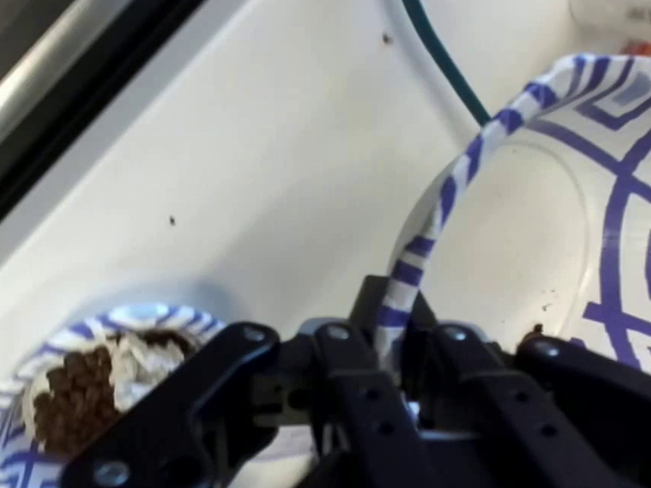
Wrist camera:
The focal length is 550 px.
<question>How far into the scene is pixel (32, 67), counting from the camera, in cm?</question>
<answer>27.6 cm.</answer>
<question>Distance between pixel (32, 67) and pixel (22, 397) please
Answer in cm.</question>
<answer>roughly 16.9 cm</answer>
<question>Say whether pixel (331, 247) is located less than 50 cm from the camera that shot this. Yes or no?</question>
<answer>yes</answer>
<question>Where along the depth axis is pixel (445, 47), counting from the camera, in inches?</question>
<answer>Depth: 13.8 in.</answer>
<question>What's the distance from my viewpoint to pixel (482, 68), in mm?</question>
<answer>The depth is 375 mm.</answer>
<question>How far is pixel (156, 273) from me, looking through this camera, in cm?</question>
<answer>Roughly 30.1 cm from the viewpoint.</answer>
